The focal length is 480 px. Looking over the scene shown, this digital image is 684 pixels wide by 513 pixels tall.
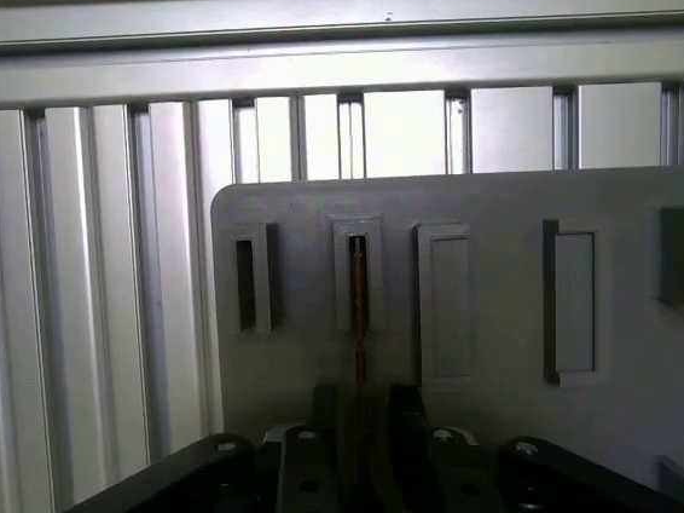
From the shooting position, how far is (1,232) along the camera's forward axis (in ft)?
0.586

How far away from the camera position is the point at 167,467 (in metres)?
0.095

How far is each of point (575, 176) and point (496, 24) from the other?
2.46 inches

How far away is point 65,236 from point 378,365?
5.07 inches

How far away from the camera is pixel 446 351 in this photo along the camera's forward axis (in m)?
0.169

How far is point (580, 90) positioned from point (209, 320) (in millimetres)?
162

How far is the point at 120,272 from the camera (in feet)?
0.591

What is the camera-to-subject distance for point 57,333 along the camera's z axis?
18.2 cm

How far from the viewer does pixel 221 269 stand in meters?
0.164

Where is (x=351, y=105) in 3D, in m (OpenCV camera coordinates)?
(0.003, -0.056, 0.178)

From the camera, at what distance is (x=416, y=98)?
0.578ft

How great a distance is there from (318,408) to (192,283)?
0.076m

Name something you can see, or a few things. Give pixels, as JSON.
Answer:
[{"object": "grey fixture plate", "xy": [494, 444]}]

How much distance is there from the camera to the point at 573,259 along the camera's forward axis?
166 millimetres

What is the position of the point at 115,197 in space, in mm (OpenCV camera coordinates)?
(-86, -22, 178)

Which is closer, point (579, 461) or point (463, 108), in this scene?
point (579, 461)

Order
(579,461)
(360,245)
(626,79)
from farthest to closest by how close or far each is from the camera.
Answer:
(626,79) > (360,245) > (579,461)

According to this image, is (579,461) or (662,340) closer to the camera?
(579,461)
